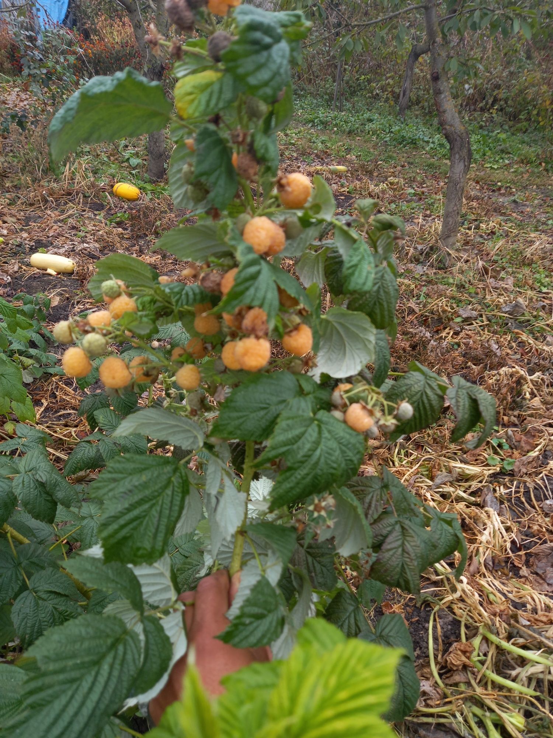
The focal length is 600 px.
Tell me the distance from the camera to the plant stem at pixel x=244, y=489. Round it. Answer in a sentence.
The plant stem at pixel x=244, y=489 sits 60 centimetres from the camera.
What's the overall length of the serrated leaf at pixel x=108, y=112? Round it. Answer in a sentence.
The actual length of the serrated leaf at pixel x=108, y=112 is close to 10 centimetres.
How far away does the serrated leaf at pixel x=108, y=112 sit from the point where this was shot? Round it. Answer in a sentence.
In this image, the depth of the serrated leaf at pixel x=108, y=112 is roughly 49 centimetres.
Kindly provide the distance between the serrated leaf at pixel x=108, y=112 and the plant stem at pixel x=244, y=489. Round it. Answer in a sentence.
The serrated leaf at pixel x=108, y=112 and the plant stem at pixel x=244, y=489 sit about 36 centimetres from each other.
